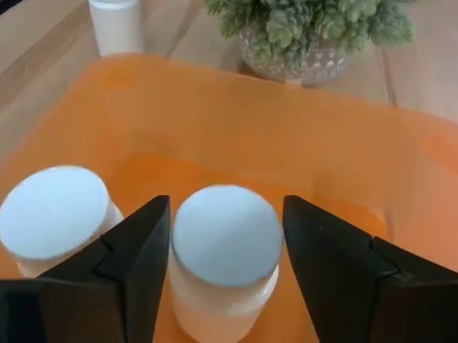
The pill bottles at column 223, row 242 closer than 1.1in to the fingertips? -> Yep
